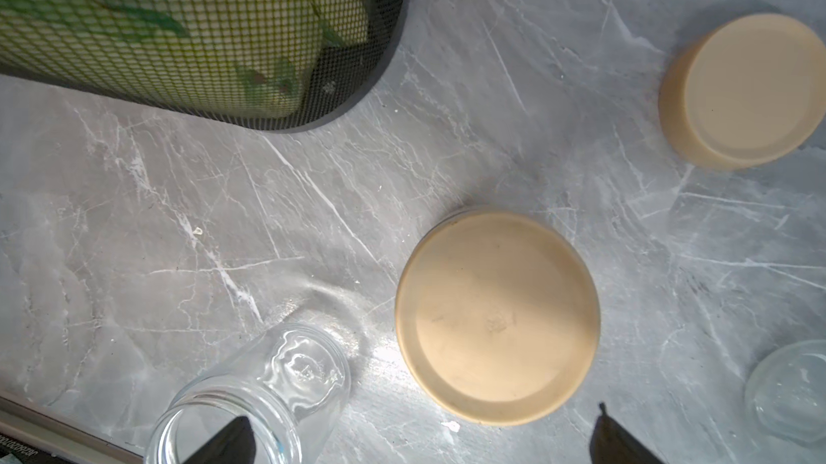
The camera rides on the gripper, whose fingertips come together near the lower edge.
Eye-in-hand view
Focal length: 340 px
Prompt: Where do I need to move, side to side and up and down, to be pointing at the beige lid? Reply in plain English.
Response: Lining the jaws up with the beige lid requires a translation of 3.0cm to the right and 0.1cm up.

Prompt: Along the approach direction, how far is the beige lid past the fingertips? Reply in plain English.
Response: The forward distance from the fingertips along the gripper's axis to the beige lid is 4.8cm.

